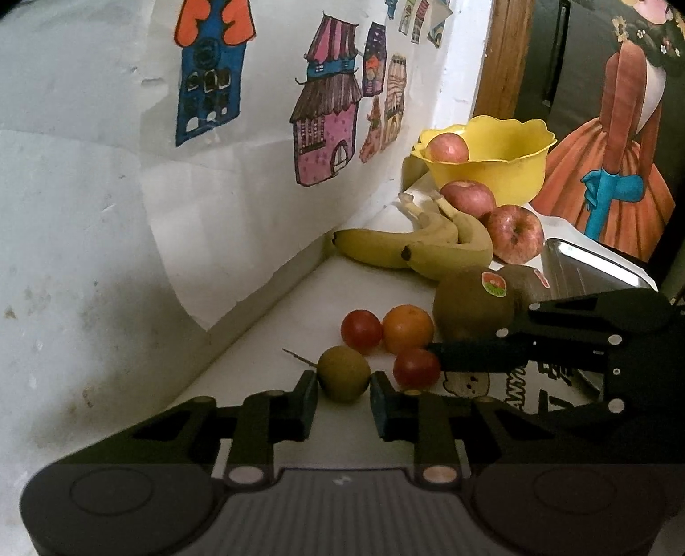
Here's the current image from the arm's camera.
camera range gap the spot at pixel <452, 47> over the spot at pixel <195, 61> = 0.373m
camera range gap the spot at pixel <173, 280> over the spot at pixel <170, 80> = 0.026m
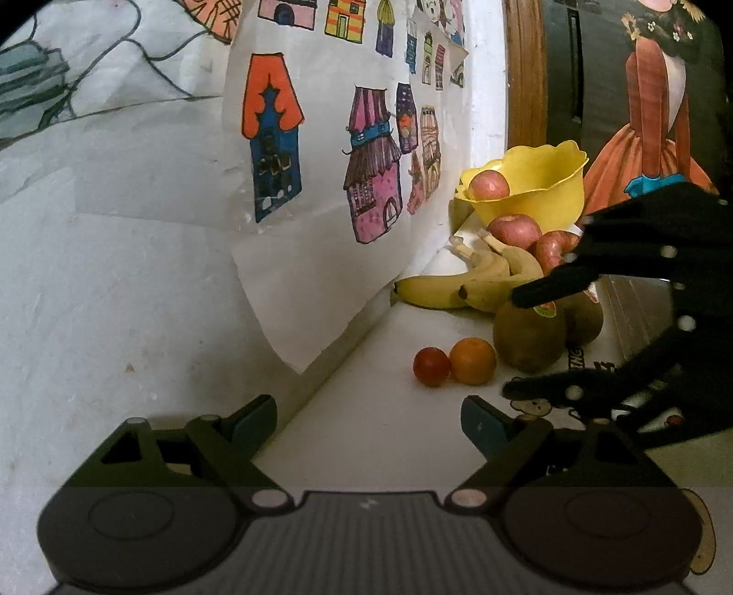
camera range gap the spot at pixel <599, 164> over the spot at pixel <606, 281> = 0.306m
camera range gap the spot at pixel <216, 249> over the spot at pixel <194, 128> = 0.027m
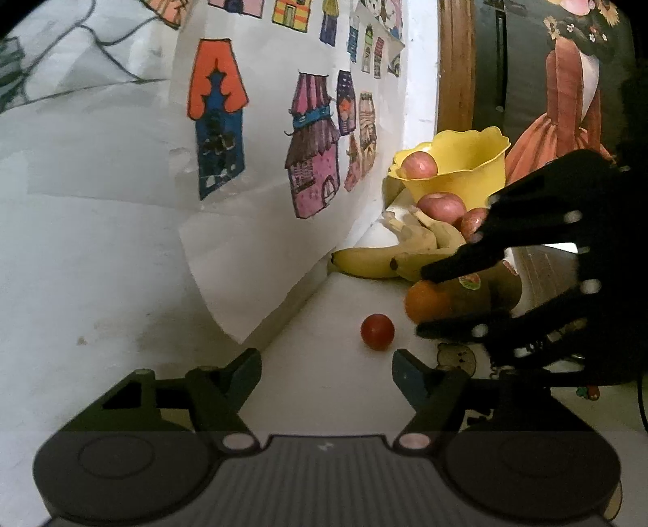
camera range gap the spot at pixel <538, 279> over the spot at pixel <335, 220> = 0.041m
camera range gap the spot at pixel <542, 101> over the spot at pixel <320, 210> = 0.339m
